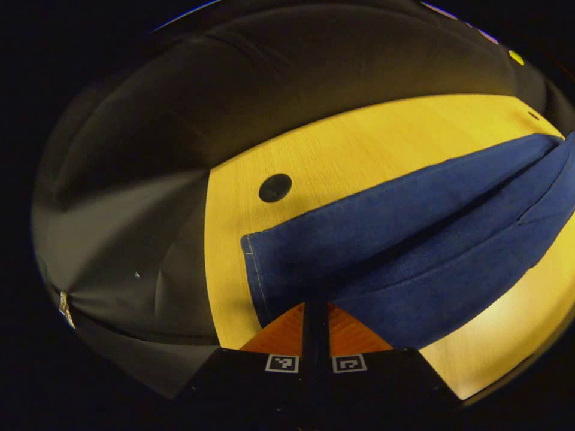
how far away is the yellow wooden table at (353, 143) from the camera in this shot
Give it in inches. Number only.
10.5
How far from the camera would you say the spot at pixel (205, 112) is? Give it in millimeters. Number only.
206
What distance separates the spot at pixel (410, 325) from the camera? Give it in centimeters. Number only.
12.7
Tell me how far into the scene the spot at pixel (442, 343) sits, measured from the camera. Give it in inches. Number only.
4.0
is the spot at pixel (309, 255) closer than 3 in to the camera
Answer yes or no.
no
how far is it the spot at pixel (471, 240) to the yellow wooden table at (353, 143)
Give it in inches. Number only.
9.0
